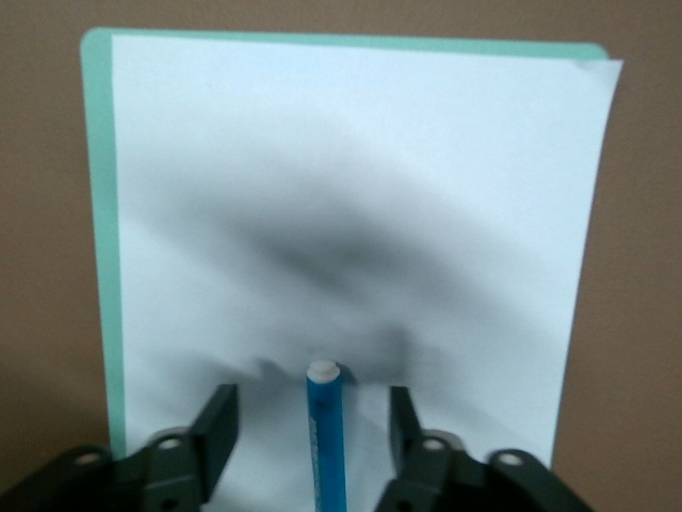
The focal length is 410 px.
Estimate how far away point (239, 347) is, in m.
0.196
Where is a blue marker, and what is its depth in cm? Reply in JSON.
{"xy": [325, 411], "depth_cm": 18.8}
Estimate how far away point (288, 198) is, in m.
0.183
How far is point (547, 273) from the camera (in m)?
0.186
